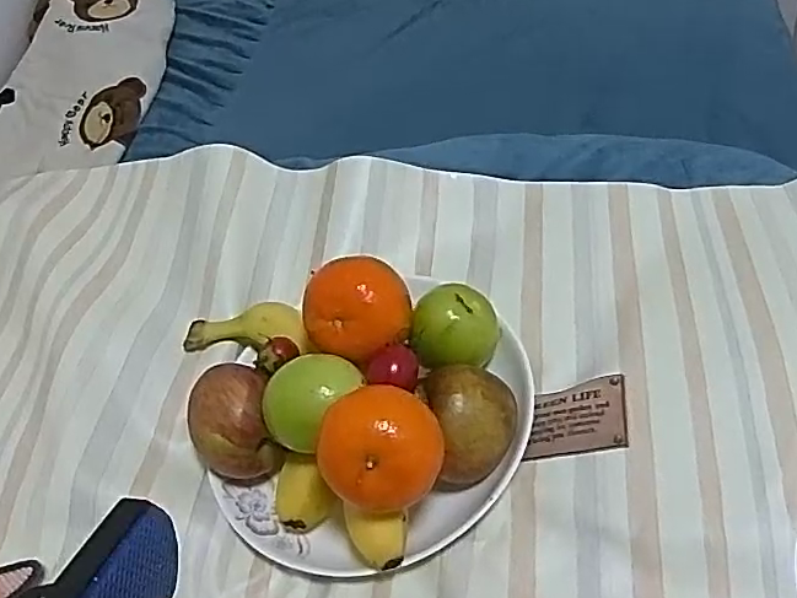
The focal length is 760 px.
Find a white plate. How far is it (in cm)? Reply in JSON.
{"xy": [510, 372], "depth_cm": 43.7}
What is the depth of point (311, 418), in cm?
38.5
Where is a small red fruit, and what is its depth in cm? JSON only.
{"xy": [393, 366], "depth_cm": 39.6}
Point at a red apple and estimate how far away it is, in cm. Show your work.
Location: (230, 421)
Opposite edges: (218, 364), (243, 482)
Size in the image = sqrt((243 - 218)^2 + (482 - 364)^2) = 121 px
Physical size: about 6.9 cm
Depth = focal length * physical size / size in the image = 760 * 6.9 / 121 = 43.3 cm
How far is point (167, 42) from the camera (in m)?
1.320
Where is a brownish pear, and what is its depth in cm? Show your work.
Location: (473, 421)
Opposite edges: (467, 366), (483, 479)
Size in the image = sqrt((483 - 467)^2 + (479 - 366)^2) = 114 px
Physical size: about 6.0 cm
Depth = focal length * physical size / size in the image = 760 * 6.0 / 114 = 40.0 cm
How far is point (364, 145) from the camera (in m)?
1.135
